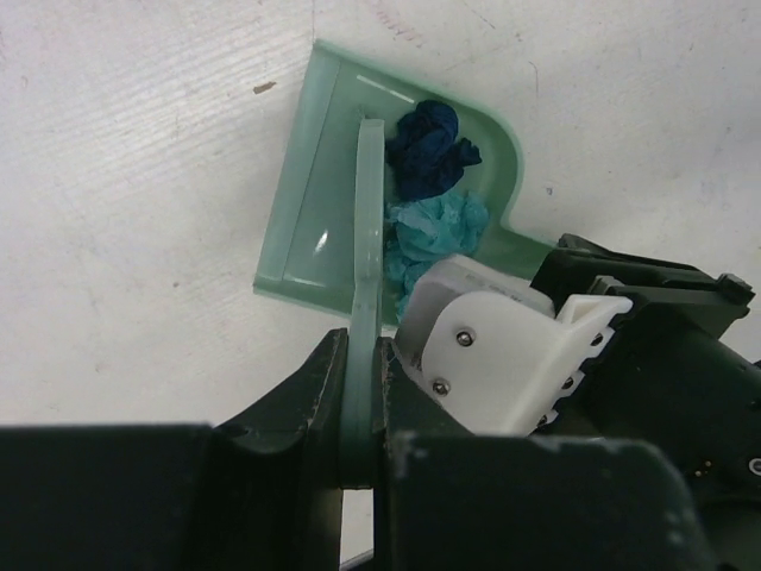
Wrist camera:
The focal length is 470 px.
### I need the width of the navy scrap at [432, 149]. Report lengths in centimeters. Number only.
4.1

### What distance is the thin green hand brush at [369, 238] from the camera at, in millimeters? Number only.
159

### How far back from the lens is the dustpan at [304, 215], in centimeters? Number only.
27.5

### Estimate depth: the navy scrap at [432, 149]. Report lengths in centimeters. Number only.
25.2

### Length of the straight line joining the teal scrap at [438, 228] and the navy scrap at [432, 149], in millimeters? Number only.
43

